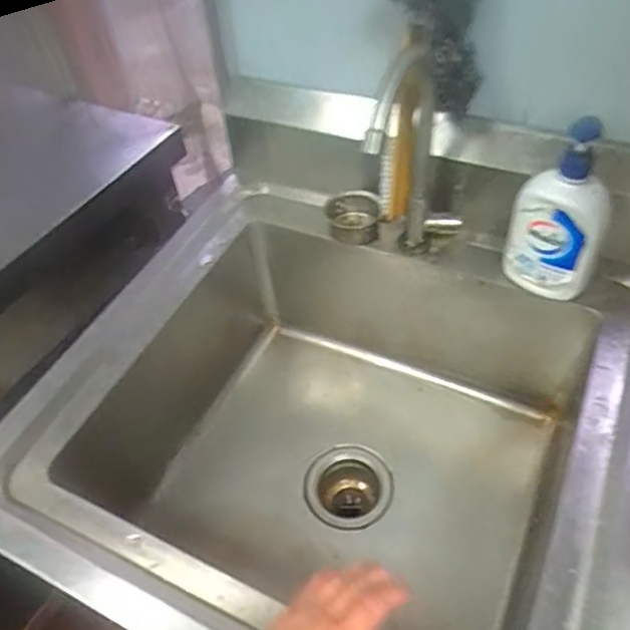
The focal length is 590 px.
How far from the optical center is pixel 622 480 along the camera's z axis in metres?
0.510

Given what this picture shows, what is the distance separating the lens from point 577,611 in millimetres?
447

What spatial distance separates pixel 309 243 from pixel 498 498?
40.6 centimetres

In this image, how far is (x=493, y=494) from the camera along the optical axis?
0.727 meters

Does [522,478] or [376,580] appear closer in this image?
[376,580]

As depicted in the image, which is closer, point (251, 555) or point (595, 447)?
point (595, 447)

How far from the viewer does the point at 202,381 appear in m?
0.906

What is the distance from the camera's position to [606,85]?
65.3 centimetres

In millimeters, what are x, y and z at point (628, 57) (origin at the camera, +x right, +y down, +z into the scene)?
(342, -281, 641)

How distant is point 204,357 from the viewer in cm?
87.1

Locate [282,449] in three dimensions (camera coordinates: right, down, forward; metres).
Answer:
(-0.045, 0.186, 0.813)

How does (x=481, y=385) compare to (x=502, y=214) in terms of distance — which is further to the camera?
(x=481, y=385)

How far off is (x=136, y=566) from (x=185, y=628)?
6.5 centimetres

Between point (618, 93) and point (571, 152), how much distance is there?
166 millimetres

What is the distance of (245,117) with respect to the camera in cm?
78.2

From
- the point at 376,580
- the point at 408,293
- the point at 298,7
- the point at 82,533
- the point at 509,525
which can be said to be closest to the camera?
the point at 376,580

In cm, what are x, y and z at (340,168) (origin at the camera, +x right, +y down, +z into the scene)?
(3.7, -21.4, 85.5)

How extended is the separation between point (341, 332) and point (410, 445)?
196mm

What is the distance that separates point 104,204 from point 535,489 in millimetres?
670

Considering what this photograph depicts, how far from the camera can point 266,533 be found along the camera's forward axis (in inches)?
28.43

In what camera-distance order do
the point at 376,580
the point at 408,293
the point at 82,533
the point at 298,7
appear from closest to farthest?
1. the point at 376,580
2. the point at 82,533
3. the point at 408,293
4. the point at 298,7

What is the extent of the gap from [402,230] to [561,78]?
0.776 feet

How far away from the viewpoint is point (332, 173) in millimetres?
856
